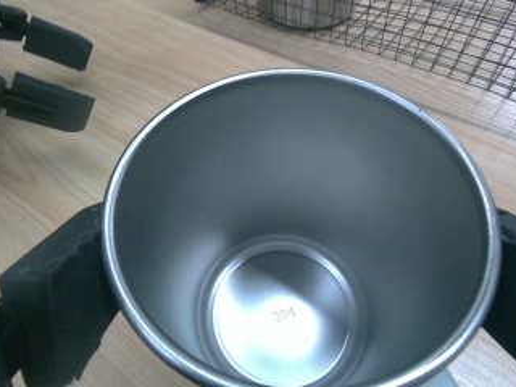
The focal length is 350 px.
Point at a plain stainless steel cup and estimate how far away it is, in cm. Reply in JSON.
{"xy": [302, 234], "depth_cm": 12.3}
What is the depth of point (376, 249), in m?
0.10
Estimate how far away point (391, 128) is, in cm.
9.1
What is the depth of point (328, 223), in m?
0.12
